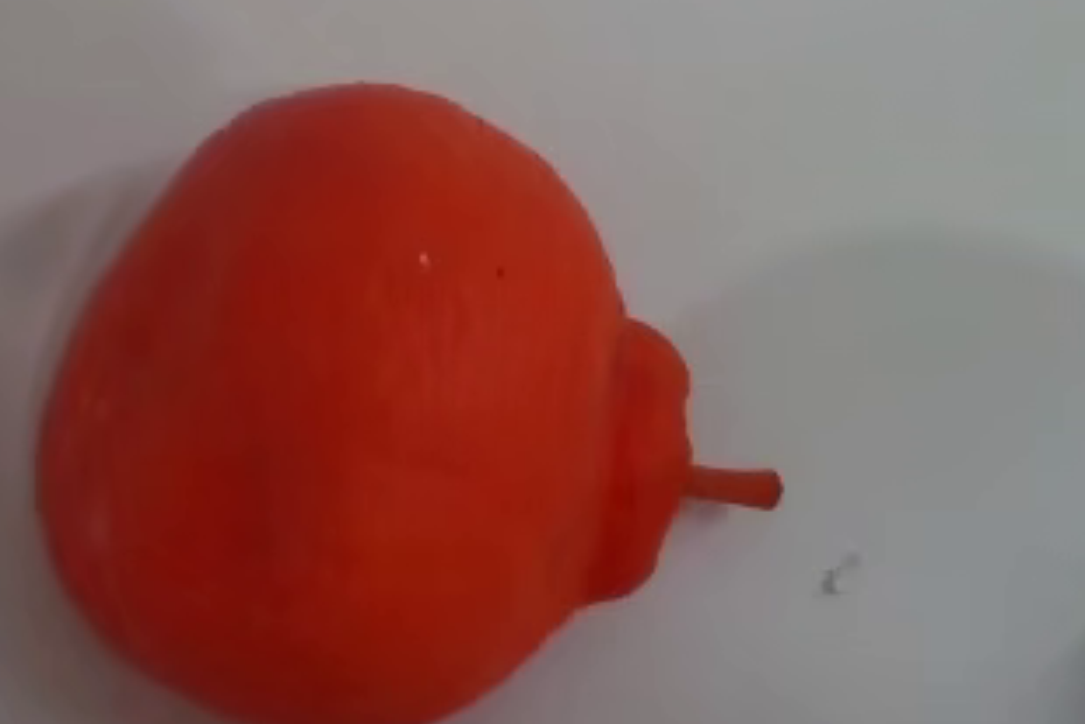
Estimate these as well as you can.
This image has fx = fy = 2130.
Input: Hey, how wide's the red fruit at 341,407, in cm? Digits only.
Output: 7.9
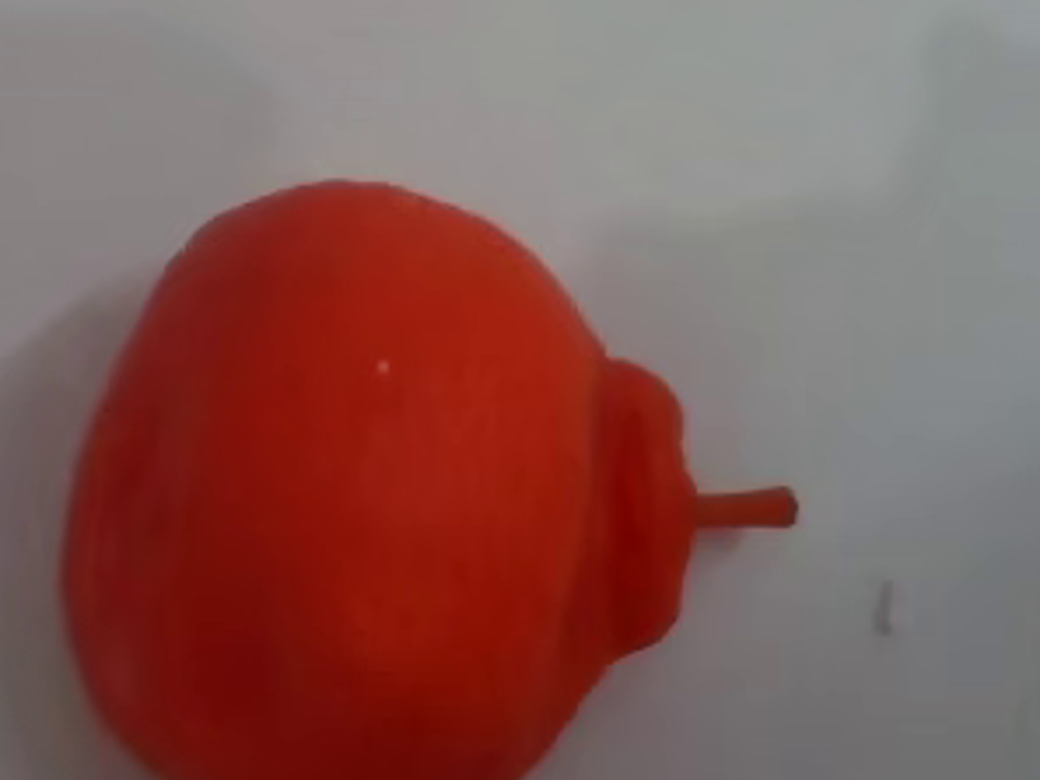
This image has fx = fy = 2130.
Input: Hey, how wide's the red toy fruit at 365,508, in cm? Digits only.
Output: 7.6
